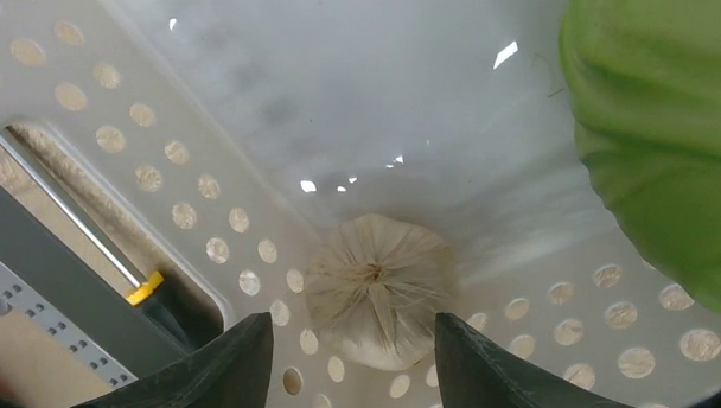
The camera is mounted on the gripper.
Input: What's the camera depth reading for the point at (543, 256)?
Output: 18.0 centimeters
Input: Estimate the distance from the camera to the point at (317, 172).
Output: 17.9 centimeters
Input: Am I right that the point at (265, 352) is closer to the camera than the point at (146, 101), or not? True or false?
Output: true
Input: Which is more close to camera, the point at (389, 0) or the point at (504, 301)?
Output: the point at (389, 0)
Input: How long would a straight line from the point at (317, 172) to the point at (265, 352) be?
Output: 7.1 centimeters
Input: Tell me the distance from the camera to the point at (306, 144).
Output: 17.4 centimeters
